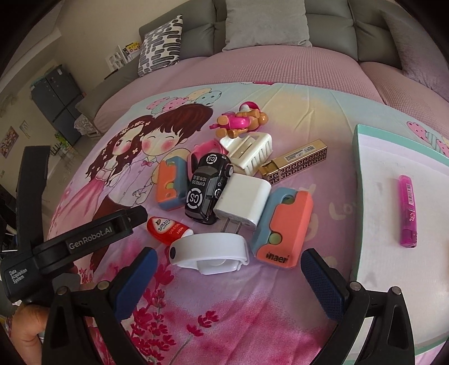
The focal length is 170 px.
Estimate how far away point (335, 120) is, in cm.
19.6
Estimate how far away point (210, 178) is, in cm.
15.9
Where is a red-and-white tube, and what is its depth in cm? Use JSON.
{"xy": [168, 231], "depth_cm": 15.8}
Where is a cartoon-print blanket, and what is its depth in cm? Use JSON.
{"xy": [280, 294], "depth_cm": 12.2}
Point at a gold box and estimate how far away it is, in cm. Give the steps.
Position in the image: (295, 161)
Edge pixels: (289, 151), (299, 172)
Span in pixels = √((299 - 289)² + (172 - 151)²) = 23 px
Real span ≈ 2.4 cm
Distance = focal length · real span / span in pixels = 170 · 2.4 / 23 = 17.7 cm
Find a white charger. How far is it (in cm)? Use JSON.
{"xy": [243, 201], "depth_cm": 15.0}
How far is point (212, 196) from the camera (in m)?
0.162
